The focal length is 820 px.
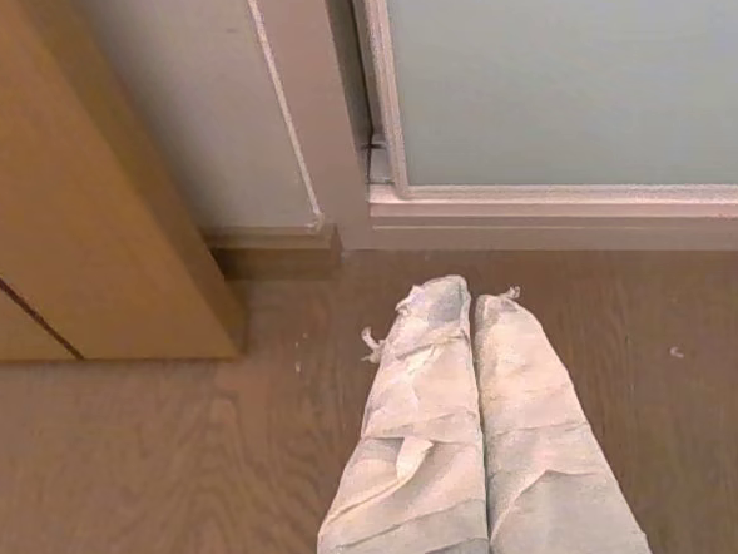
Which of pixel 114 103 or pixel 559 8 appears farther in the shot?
pixel 559 8

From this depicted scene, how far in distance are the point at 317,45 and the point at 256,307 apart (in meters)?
0.328

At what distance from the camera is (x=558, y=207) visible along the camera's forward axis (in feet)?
2.638

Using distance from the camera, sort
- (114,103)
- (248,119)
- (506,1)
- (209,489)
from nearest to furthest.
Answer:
(114,103)
(506,1)
(248,119)
(209,489)

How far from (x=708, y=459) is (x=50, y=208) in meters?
0.596

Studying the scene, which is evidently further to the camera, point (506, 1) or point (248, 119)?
point (248, 119)

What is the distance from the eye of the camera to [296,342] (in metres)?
0.833

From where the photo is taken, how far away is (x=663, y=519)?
2.315 feet

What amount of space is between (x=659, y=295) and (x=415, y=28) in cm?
38.4

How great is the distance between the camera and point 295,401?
2.630 feet

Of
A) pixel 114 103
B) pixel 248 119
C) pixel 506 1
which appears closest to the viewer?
pixel 114 103

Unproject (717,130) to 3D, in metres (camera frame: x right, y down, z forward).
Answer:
(0.304, -0.126, 0.711)

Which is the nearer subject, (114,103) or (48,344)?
(114,103)

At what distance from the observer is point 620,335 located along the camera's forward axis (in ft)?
2.623

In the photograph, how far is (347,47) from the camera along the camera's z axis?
2.114ft

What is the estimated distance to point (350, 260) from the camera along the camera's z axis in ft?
2.874

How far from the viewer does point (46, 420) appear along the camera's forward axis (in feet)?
2.688

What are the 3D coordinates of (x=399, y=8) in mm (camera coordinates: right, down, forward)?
(22, -193, 603)

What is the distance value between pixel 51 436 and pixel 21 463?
3.8 cm

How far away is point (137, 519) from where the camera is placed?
759mm

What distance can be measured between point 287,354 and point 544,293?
0.883ft

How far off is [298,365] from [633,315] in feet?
1.116

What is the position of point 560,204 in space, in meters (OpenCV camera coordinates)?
(0.188, -0.069, 0.801)
